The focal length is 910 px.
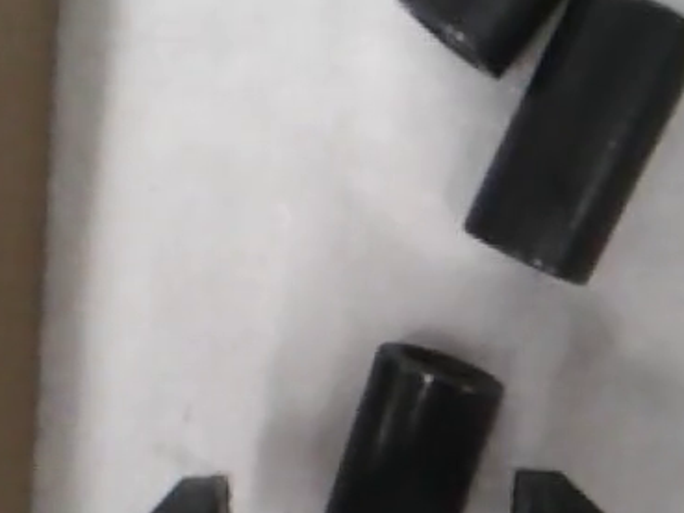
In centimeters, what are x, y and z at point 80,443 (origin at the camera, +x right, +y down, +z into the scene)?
(-4.3, 3.1, 15.1)

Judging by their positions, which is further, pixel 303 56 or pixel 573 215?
pixel 303 56

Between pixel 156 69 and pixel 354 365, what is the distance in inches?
2.23

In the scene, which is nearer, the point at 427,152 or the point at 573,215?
the point at 573,215

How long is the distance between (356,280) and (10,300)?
5.3 centimetres

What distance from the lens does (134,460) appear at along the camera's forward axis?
0.149 metres

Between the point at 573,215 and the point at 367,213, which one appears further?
the point at 367,213

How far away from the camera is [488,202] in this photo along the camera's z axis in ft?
0.404

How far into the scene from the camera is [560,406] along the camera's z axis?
0.133 meters

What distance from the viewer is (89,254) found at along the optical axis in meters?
0.150

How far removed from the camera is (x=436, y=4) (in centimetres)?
12.3

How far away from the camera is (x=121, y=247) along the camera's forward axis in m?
0.149

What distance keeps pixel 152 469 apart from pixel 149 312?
0.026 m

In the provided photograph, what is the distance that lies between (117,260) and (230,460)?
0.037 metres

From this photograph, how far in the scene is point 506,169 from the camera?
0.399 ft

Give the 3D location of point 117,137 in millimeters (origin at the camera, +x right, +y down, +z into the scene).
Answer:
(-36, -19, 149)

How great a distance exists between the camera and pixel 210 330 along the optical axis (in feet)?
0.478

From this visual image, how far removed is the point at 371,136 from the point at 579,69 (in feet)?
0.113

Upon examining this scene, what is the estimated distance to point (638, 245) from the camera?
13.0cm

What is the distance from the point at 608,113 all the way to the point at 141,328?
79 mm

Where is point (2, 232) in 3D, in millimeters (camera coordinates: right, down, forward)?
(-51, -4, 139)
